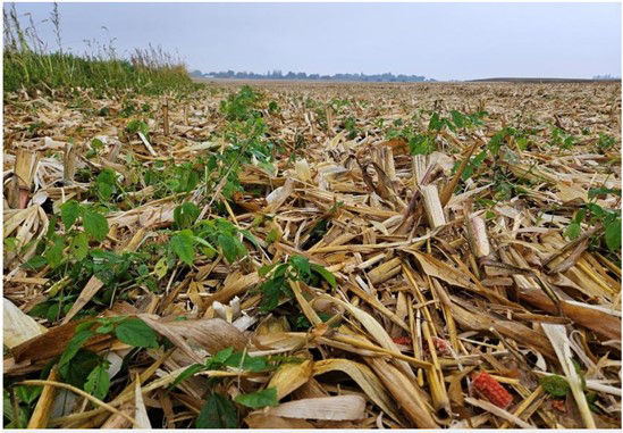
1. Say the depth of the green leaf at (136,334).
1) 905 millimetres
2) 427 millimetres
1)
2. width of the red corn cob at (491,390)?
1) 10 millimetres
2) 44 millimetres
3) 26 millimetres
4) 16 millimetres
3)
3. Could you work out the distance between the green leaf at (136,334) and the red corn cob at (491,390)?
1) 776 millimetres
2) 302 millimetres
3) 484 millimetres
3)
